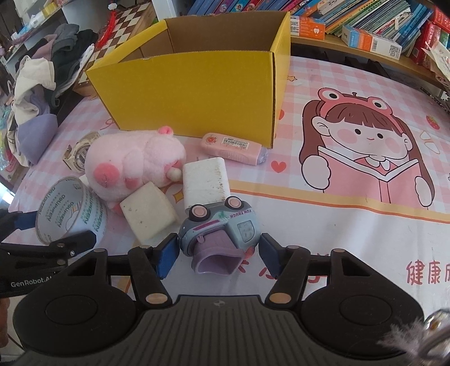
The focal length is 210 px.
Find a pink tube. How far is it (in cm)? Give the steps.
Location: (233, 148)
Edges: (200, 141), (265, 156)
Span in the image = √((265 - 200)² + (156 - 141)²) = 67 px
Real span ≈ 7.5 cm
Distance = focal length · real span / span in the image = 210 · 7.5 / 67 = 23.5 cm
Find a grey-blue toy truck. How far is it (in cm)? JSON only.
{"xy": [221, 228], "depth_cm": 13.0}
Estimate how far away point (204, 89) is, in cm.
19.0
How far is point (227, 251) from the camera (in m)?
0.119
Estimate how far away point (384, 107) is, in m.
0.253
